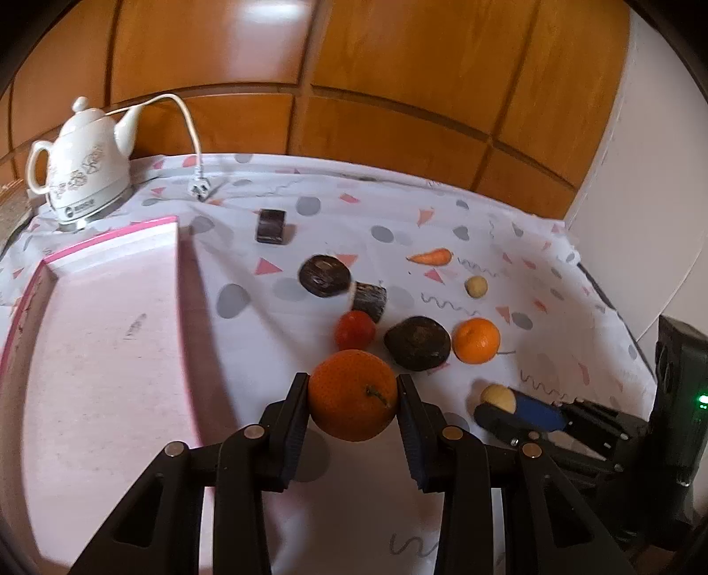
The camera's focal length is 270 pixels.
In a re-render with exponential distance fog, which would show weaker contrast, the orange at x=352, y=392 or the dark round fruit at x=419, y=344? the dark round fruit
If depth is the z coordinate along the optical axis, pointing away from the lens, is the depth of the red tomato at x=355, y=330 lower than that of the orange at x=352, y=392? no
